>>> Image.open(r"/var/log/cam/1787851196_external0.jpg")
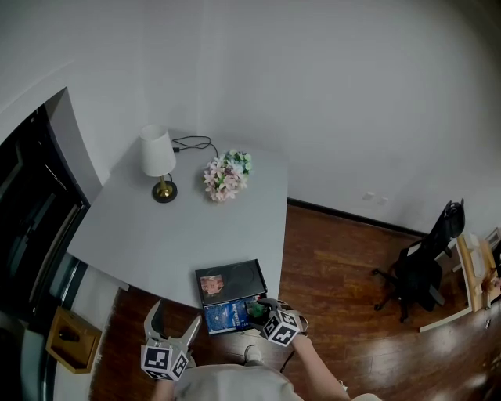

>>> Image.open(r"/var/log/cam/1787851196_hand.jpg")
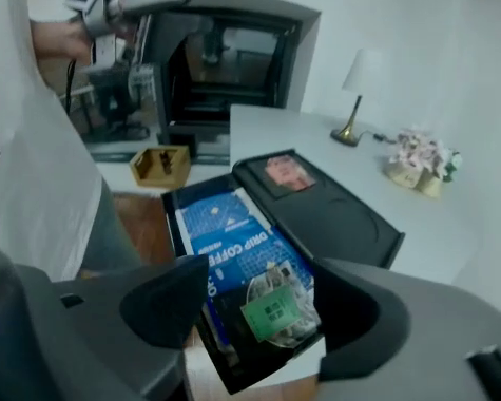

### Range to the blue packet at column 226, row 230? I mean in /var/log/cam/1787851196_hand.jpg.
The blue packet at column 226, row 230 sits about 210 millimetres away.

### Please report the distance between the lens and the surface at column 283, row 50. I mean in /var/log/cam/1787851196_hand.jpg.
That's 799 millimetres.

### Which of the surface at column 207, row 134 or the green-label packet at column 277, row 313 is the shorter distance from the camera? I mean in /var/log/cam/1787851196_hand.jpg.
The green-label packet at column 277, row 313.

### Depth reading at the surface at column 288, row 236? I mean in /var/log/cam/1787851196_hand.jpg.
About 174 millimetres from the camera.

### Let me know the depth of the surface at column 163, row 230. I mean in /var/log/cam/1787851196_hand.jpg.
1092 millimetres from the camera.

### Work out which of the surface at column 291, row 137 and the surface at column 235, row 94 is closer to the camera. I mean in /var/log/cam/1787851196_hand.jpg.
That would be the surface at column 291, row 137.

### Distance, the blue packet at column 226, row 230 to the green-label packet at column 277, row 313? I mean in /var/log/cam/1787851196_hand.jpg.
approx 115 millimetres

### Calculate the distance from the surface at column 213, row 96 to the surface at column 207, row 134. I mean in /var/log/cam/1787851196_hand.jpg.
approx 455 millimetres

